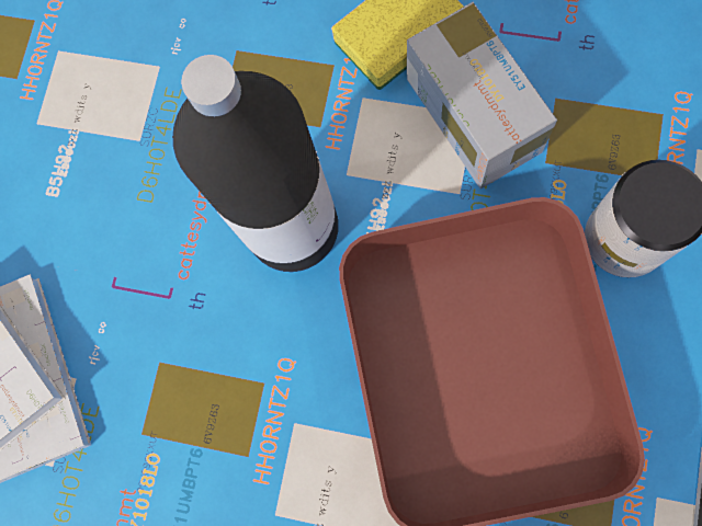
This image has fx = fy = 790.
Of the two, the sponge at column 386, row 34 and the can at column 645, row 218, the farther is the sponge.
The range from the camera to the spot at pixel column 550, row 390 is 68 cm.
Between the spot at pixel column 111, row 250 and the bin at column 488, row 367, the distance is 37 cm.
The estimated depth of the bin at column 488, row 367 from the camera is 69 cm.
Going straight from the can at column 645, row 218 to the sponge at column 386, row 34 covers 30 cm.
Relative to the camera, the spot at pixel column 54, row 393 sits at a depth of 69 cm.
